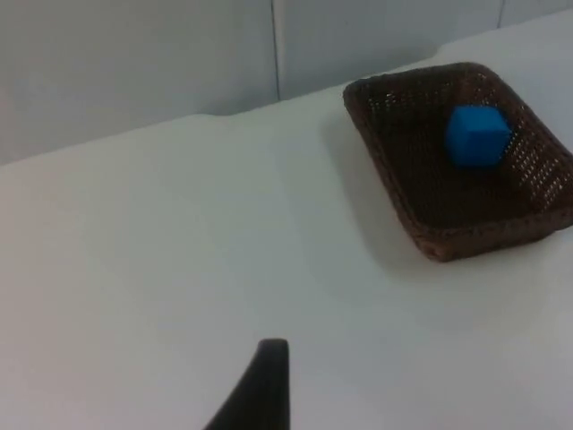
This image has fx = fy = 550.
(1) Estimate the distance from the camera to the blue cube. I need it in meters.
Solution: 0.605 m.
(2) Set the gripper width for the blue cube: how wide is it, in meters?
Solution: 0.073 m.
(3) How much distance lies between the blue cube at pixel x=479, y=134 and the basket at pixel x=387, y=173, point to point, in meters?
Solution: 0.128 m.
